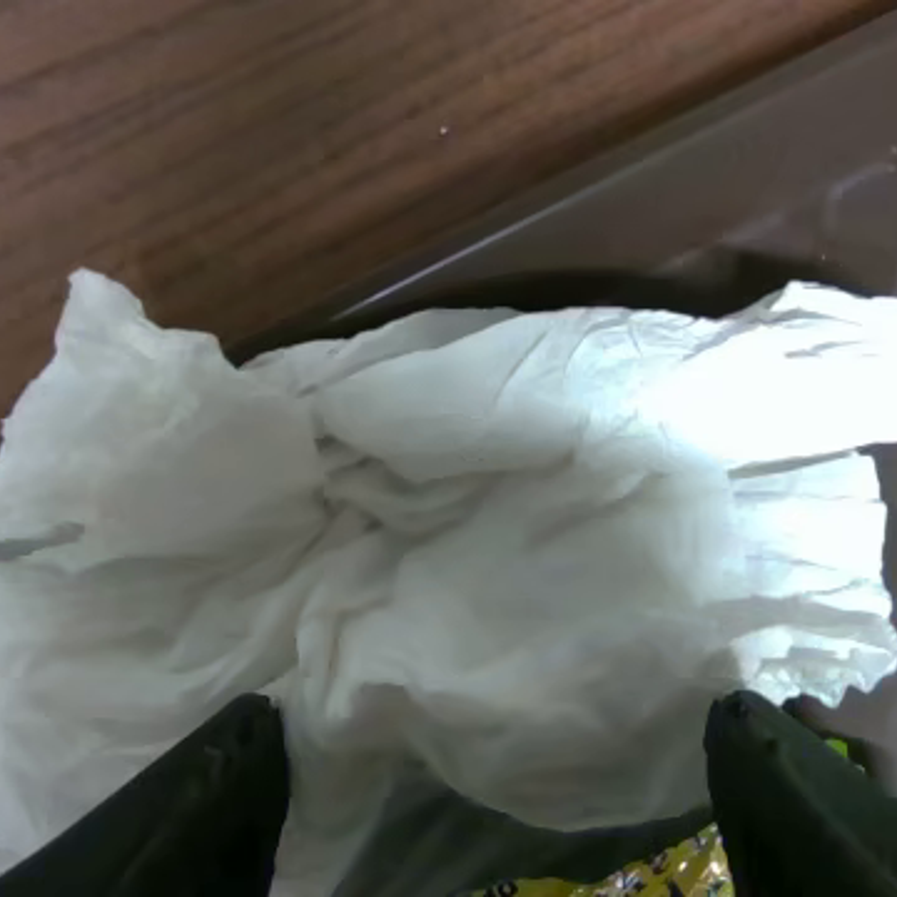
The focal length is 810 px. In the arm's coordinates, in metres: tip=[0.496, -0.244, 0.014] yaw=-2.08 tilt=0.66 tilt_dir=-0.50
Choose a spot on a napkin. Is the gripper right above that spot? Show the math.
Napkin: pixel (432, 522)
Where the gripper would land: (481, 736)
Offset right in the image ≈ -0.007 m
Offset up in the image ≈ 0.026 m
Image right, in the arm's axes = (cos(yaw), sin(yaw)) = (cos(-2.08), sin(-2.08)) = (-0.487, -0.873)
Image up, in the arm's axes = (-sin(yaw), cos(yaw)) = (0.873, -0.487)
Move = offset right × image right + offset up × image up = -0.007 × (-0.487, -0.873) + 0.026 × (0.873, -0.487) = (0.026, -0.007) m
New position = tip + move = (0.496, -0.244) + (0.026, -0.007) = (0.522, -0.251) m
Length of the move = √(0.026² + (-0.007)²) = 0.027 m
Lined up (within 0.02 m)? 0.027 ≥ 0.02, so no
